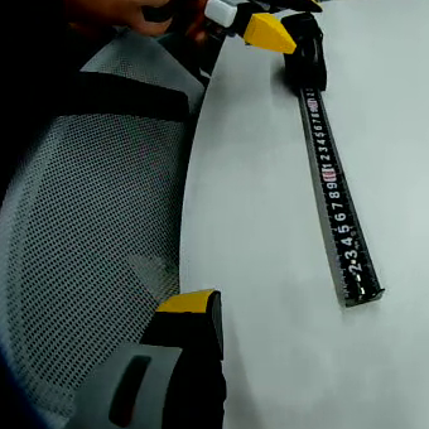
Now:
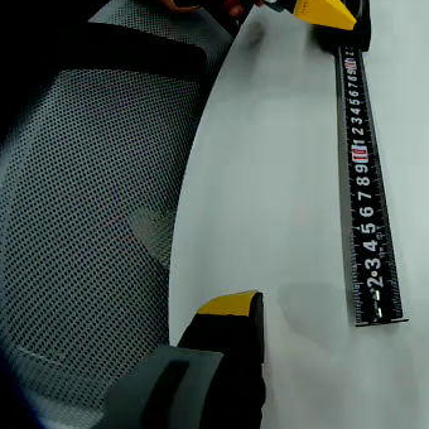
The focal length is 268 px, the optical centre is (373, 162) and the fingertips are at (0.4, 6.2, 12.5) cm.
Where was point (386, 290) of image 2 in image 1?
[365, 273]
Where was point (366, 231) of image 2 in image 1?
[342, 231]
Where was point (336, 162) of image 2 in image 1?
[310, 185]
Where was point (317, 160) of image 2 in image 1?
[294, 185]
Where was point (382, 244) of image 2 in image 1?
[356, 239]
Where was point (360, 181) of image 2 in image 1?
[332, 195]
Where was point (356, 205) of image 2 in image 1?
[331, 213]
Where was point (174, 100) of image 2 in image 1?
[164, 139]
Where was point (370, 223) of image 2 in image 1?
[344, 225]
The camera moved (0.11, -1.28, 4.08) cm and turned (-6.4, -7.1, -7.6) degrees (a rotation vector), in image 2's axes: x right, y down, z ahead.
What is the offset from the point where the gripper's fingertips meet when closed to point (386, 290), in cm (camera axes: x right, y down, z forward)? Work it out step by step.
In image 1: (365, 273)
Lens distortion: large, but it mostly cancels out here
With the camera's turn undone = (365, 273) rotated by (6.4, 7.1, 7.6) degrees = (386, 240)
Shift in y = 240 - 290 = -50 px
Pixels from centre = 240 - 162 = 78 px
Depth = (focal length * move down - pixels from centre * move ahead) / shift = (268 * (-1.28) - 78 * 4.08) / (-50) = (-343.04 - 318.24) / (-50) = -661.28 / (-50) = 13.2 cm
Right of the camera: about 0.7 cm
Down from the camera: about 6.9 cm
From the fingertips = (right, down, depth) - fingertips = (0.7, 6.9, 13.2) - (0.4, 6.2, 12.5) = (0.3, 0.7, 0.7) cm
Would closing now pinch that exact spot? maybe
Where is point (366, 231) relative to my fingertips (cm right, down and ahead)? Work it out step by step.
In image 1: (342, 231)
Lens distortion: small
With the camera's turn undone = (342, 231) rotated by (6.4, 7.1, 7.6) degrees = (369, 197)
Shift in y = 197 - 231 = -34 px
Pixels from centre = 197 - 162 = 35 px
Depth = (focal length * move down - pixels from centre * move ahead) / shift = (268 * (-1.28) - 35 * 4.08) / (-34) = (-343.04 - 142.8) / (-34) = -485.84 / (-34) = 14.3 cm
Right of the camera = (x - centre x) * depth / focal length = (366 - 373) * 14.3 / 268 = -0.4 cm
Down from the camera = (y - centre y) * depth / focal length = (231 - 162) * 14.3 / 268 = 3.7 cm
From the fingertips = (right, down, depth) - fingertips = (-0.4, 3.7, 14.3) - (0.4, 6.2, 12.5) = (-0.8, -2.5, 1.8) cm
Would closing now pinch that exact spot? no
